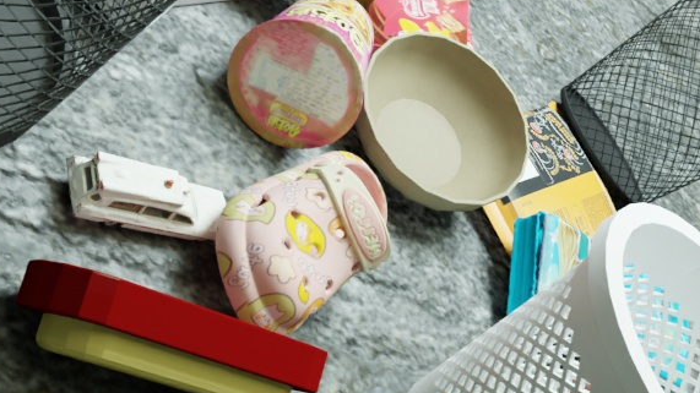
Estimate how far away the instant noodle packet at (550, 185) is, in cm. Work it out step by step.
Edges: (525, 113), (593, 234)
Actual size ≈ 12.6 cm
Size in the image = √((593 − 525)² + (234 − 113)²) = 139 px
Focal length ≈ 1120 px
Distance = focal length × actual size ÷ size in the image = 1120 × 12.6 ÷ 139 = 101.5 cm
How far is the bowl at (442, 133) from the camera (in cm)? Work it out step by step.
Edges: (441, 35), (441, 210)
Actual size ≈ 13.9 cm
Size in the image = 210 − 35 = 175 px
Distance = focal length × actual size ÷ size in the image = 1120 × 13.9 ÷ 175 = 89.0 cm
